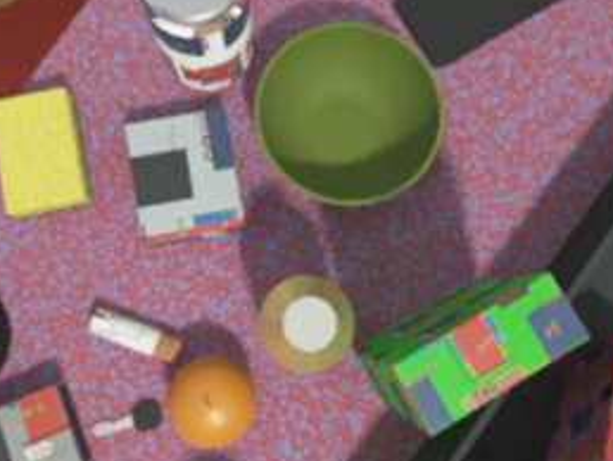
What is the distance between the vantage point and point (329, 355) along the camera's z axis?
42.5cm

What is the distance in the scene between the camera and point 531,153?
1.799 feet

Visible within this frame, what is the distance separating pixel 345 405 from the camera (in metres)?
0.519

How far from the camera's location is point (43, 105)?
50.6 centimetres

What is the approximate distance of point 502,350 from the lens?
35.7cm

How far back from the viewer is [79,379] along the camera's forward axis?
0.512m

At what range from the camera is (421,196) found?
0.540 metres

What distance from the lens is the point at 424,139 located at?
0.511 meters
